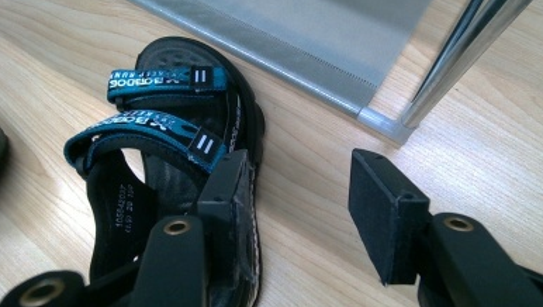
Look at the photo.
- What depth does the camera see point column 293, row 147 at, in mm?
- 214 millimetres.
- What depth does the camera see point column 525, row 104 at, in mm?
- 202 millimetres.
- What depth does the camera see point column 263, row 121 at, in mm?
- 217 millimetres.
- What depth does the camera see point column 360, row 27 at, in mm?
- 232 millimetres.
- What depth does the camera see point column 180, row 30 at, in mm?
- 255 millimetres.
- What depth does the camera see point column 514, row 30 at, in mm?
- 219 millimetres.
